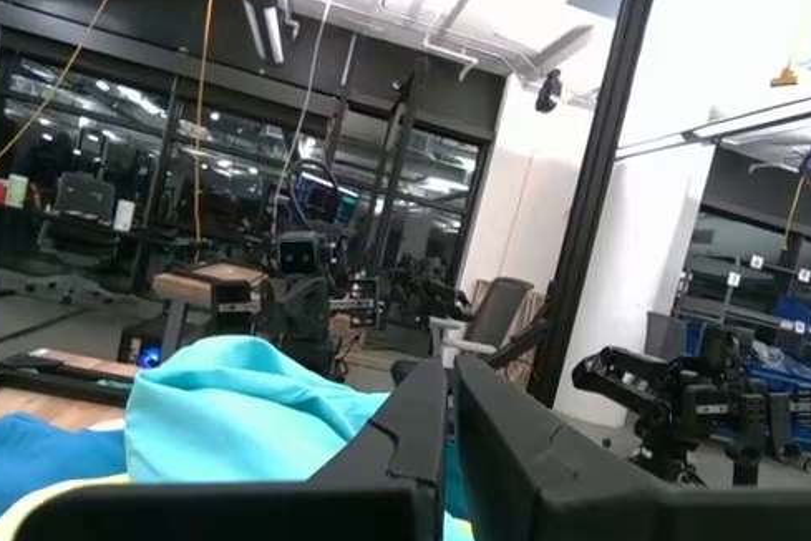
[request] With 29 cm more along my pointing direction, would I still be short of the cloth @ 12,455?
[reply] no
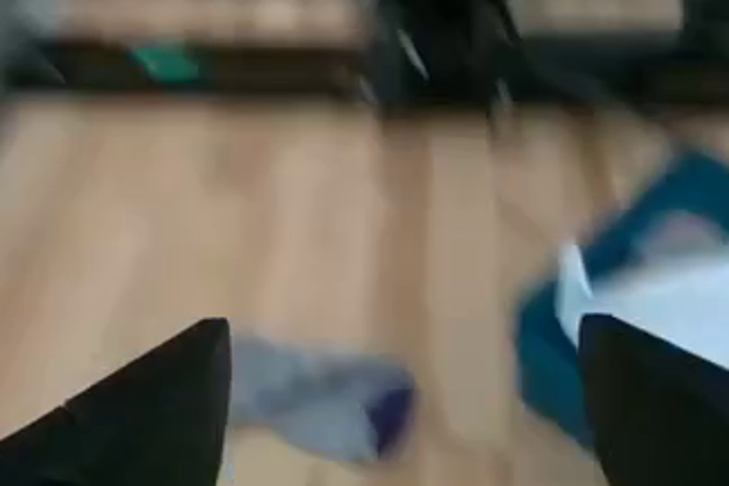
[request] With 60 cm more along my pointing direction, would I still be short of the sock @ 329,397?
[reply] no
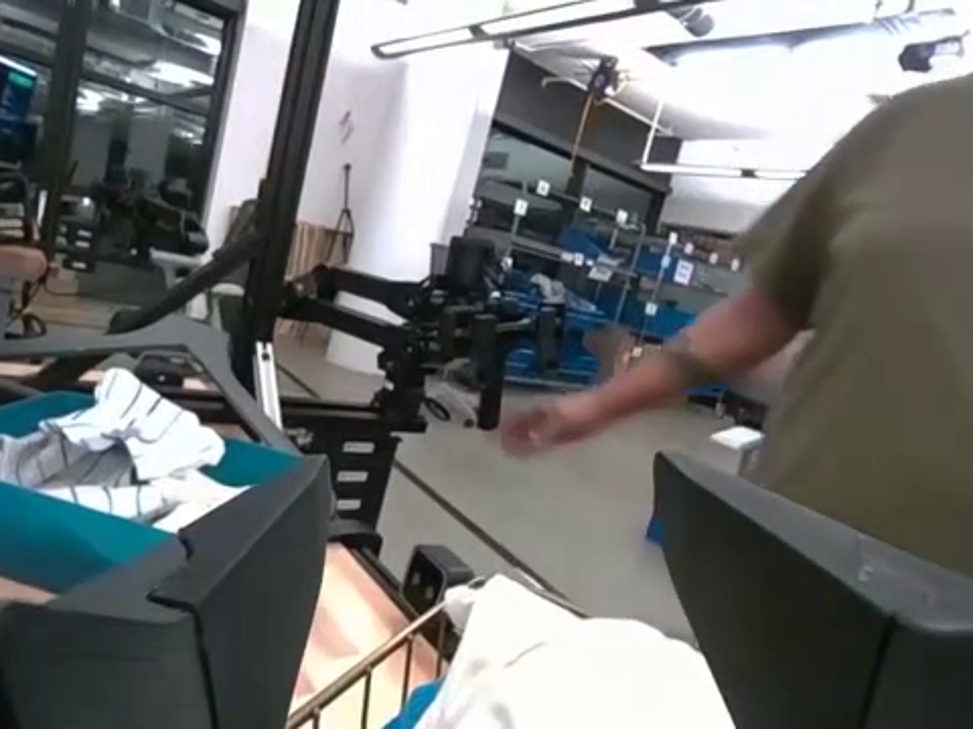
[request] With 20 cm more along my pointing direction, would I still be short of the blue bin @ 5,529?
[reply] yes
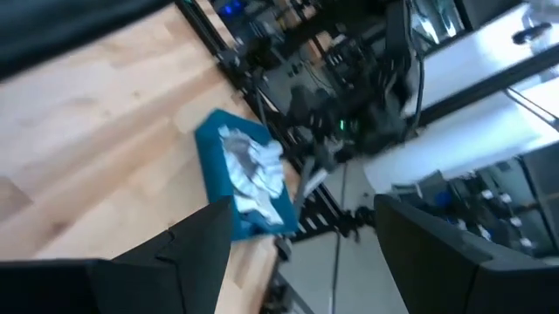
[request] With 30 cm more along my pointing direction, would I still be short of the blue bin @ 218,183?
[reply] yes
